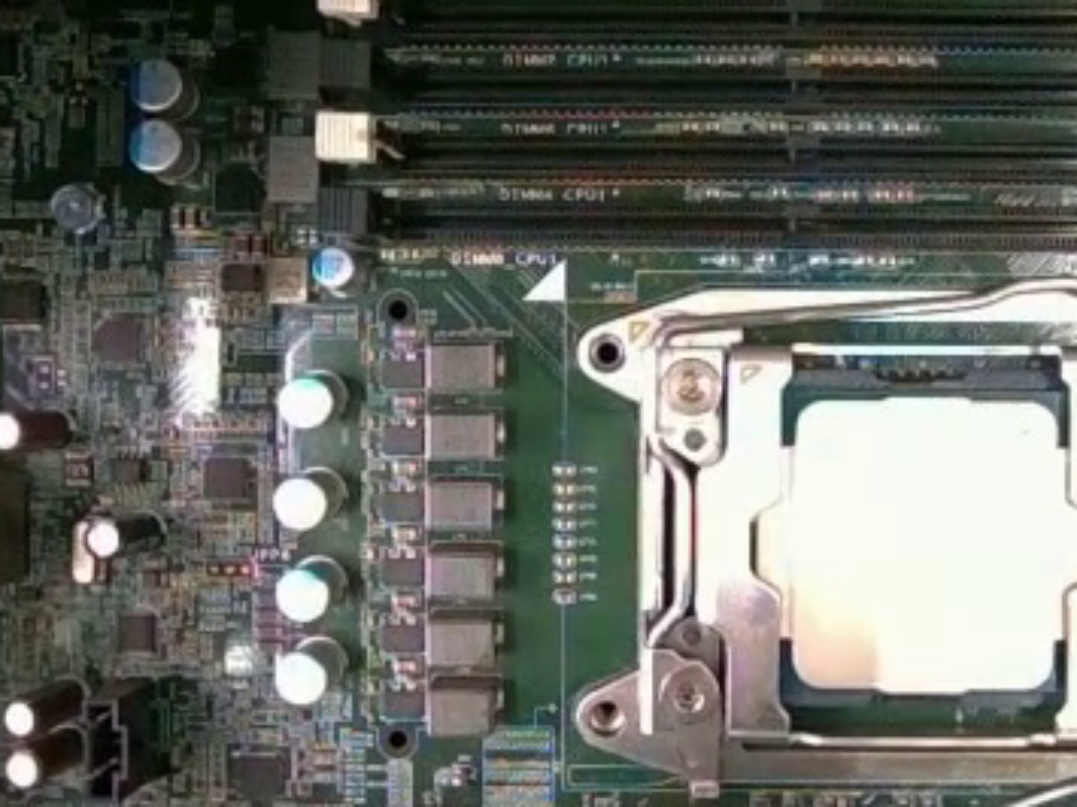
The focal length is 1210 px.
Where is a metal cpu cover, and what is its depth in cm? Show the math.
Location: (945, 508)
Opposite edges: (909, 293), (923, 782)
Size in pixels = √((923 - 909)² + (782 - 293)²) = 489 px
Actual size ≈ 7.4 cm
Depth = focal length · actual size / size in pixels = 1210 · 7.4 / 489 = 18.3 cm
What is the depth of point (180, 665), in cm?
18.5
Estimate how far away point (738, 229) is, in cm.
18.1
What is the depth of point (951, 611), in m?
0.176
